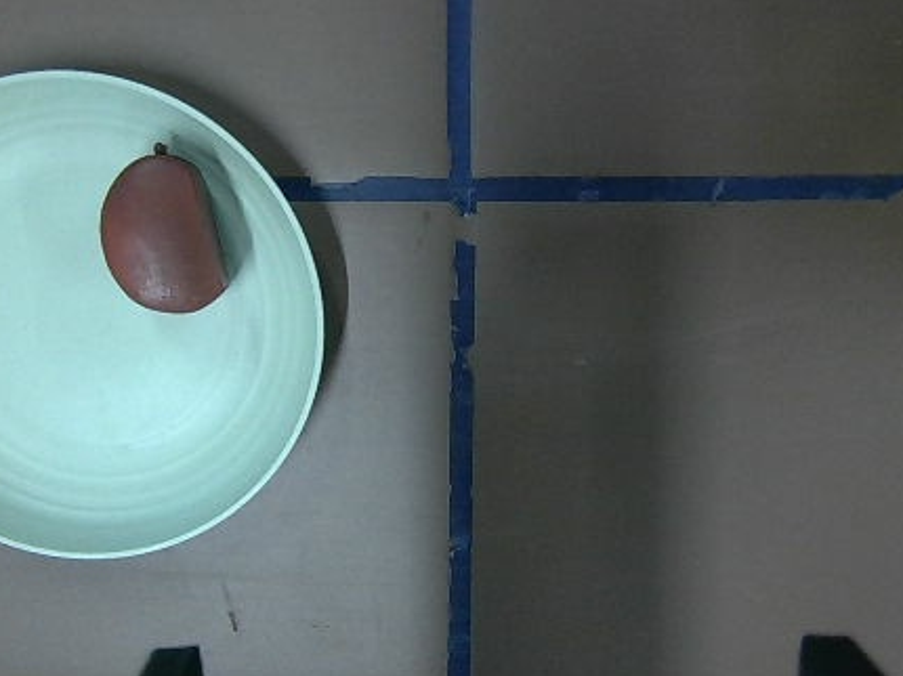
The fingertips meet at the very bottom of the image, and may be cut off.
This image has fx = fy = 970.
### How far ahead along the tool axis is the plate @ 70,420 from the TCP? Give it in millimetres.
Roughly 262 mm

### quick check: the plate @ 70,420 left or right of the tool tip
Left

